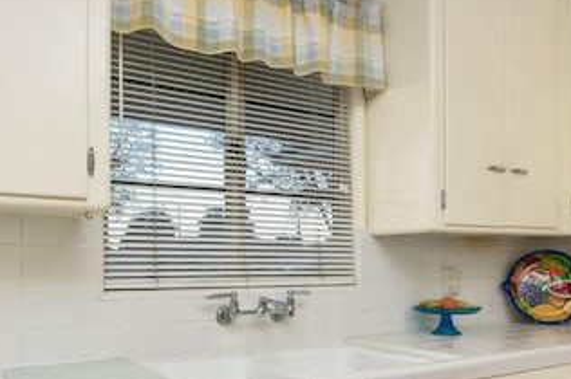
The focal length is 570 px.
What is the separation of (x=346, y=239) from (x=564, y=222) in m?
0.94

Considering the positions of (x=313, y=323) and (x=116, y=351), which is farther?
(x=313, y=323)

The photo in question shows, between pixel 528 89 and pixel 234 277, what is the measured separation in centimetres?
137

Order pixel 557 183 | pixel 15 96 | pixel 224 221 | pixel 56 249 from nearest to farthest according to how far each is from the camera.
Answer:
pixel 15 96 < pixel 56 249 < pixel 224 221 < pixel 557 183

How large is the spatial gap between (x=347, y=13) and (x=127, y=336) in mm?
1355

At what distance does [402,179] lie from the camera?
6.90 ft

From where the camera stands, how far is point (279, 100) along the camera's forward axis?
6.89ft

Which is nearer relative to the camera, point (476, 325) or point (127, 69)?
point (127, 69)

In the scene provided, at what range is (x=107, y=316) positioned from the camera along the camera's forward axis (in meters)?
1.65

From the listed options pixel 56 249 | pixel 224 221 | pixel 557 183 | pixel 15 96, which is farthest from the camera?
pixel 557 183

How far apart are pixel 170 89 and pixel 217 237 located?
0.50 meters

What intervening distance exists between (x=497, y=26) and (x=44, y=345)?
1920mm

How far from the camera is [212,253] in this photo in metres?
1.89

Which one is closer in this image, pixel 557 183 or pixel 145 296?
pixel 145 296

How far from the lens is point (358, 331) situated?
2.13 meters

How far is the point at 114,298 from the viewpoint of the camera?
1.67m

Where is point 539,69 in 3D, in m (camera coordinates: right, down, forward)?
(1.00, -0.47, 2.35)

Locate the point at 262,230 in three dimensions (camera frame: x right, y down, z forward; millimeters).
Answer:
(-82, 149, 2009)

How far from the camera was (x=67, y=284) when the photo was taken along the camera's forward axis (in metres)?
1.60

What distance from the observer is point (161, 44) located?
1855 millimetres

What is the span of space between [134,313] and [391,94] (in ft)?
3.99

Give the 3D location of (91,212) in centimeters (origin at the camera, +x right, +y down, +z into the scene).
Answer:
(-48, 6, 139)

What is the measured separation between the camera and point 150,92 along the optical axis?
1.82m
